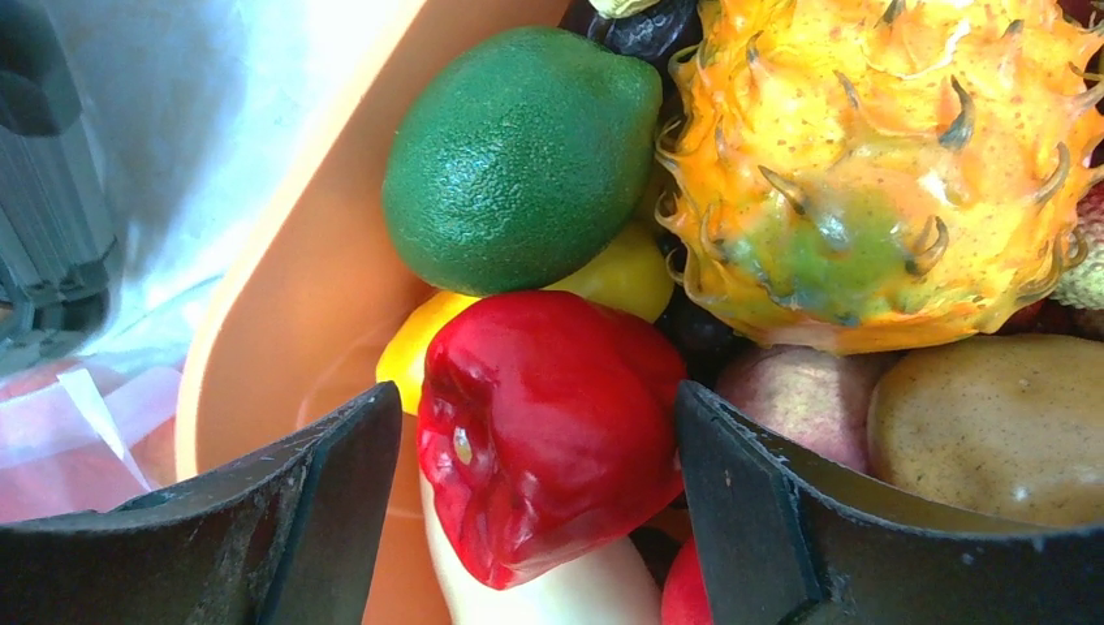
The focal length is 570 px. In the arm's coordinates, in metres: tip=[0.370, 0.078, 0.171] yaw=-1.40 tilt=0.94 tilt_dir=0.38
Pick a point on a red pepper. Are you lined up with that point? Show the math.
Red pepper: at (553, 371)
Spot straight below the gripper: (537, 394)
Error right in the picture ≈ 0.009 m
Error up in the picture ≈ 0.008 m
Picture right, in the arm's axes = (cos(yaw), sin(yaw)) = (cos(-1.40), sin(-1.40)) = (0.170, -0.985)
Picture up, in the arm's axes = (-sin(yaw), cos(yaw)) = (0.985, 0.170)
Move = error right * picture right + error up * picture up = 0.009 * (0.170, -0.985) + 0.008 * (0.985, 0.170) = (0.009, -0.008) m
Goal = tip + move = (0.370, 0.078) + (0.009, -0.008) = (0.379, 0.070) m
Distance to move = sqrt(0.009^2 + (-0.008)^2) = 0.012 m
Lined up (within 0.02 m)? 0.012 < 0.02, so yes
